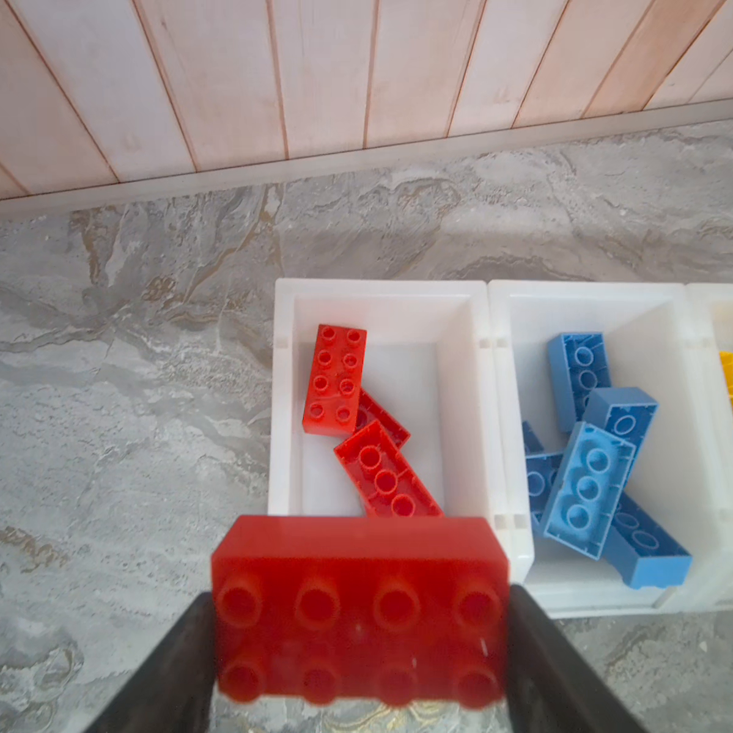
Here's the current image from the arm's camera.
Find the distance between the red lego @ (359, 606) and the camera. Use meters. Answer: Measured from the camera, the red lego @ (359, 606) is 0.087 m away.
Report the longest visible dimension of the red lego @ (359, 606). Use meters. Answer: The real-world length of the red lego @ (359, 606) comes to approximately 0.060 m.
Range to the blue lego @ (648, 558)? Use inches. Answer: Measured from the camera, the blue lego @ (648, 558) is 8.7 in away.
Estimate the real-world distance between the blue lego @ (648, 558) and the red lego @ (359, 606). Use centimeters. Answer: distance from the blue lego @ (648, 558) to the red lego @ (359, 606) is roughly 21.2 cm
